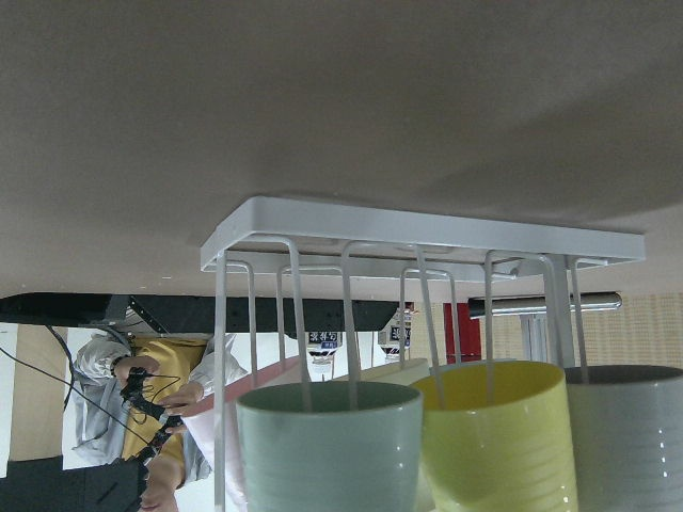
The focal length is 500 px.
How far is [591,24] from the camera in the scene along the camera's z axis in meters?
0.086

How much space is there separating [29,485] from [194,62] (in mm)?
1180

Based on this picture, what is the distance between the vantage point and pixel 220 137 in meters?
0.133

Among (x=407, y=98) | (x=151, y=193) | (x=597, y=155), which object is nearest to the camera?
(x=407, y=98)

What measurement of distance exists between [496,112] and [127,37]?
3.25 inches

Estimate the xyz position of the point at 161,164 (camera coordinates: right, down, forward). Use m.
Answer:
(-0.056, -0.029, 0.154)

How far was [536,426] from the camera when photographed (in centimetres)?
19.4

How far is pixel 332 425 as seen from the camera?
0.163 m

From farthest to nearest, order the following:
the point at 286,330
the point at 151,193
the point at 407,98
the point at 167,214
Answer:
the point at 286,330
the point at 167,214
the point at 151,193
the point at 407,98

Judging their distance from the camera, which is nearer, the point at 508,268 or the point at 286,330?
the point at 508,268

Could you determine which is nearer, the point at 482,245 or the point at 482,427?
the point at 482,427

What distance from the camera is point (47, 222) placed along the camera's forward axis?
0.743 ft

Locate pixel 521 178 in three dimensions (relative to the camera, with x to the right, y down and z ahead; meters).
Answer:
(0.062, -0.028, 0.173)

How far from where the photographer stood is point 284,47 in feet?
0.303

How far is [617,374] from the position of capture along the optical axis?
0.273 meters

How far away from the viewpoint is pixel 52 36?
0.088 metres

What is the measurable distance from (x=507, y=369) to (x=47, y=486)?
3.588ft

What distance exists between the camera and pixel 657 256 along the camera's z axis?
14.18 inches

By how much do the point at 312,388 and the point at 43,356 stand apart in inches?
40.03

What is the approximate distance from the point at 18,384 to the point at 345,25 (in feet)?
3.832

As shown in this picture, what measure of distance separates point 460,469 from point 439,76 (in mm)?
160

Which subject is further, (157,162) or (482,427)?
(482,427)

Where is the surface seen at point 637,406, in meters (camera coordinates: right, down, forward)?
(0.129, 0.065, 0.216)
